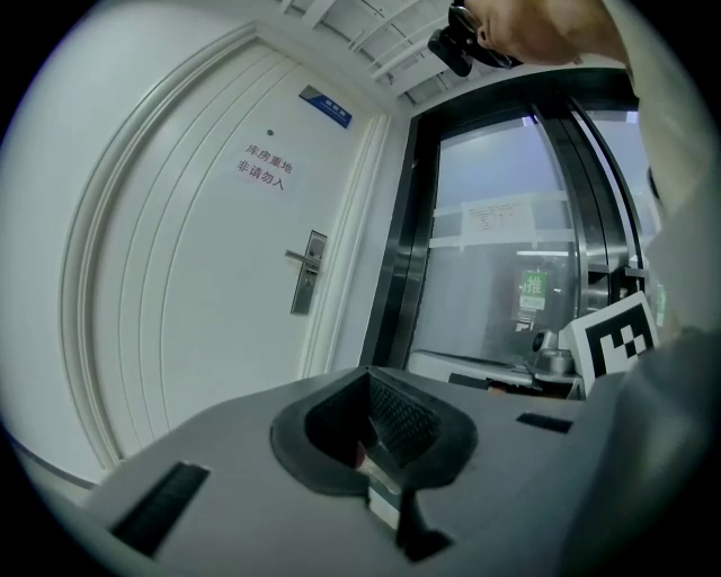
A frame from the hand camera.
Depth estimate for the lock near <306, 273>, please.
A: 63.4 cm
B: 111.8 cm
A

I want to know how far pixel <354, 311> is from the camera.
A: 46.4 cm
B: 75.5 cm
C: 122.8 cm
B

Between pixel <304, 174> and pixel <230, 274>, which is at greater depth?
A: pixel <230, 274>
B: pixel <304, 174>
B

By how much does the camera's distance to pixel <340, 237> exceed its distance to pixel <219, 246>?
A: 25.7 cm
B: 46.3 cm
A

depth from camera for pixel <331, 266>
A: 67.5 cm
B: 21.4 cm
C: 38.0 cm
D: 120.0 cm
A

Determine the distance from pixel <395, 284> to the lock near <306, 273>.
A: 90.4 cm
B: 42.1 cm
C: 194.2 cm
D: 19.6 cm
B

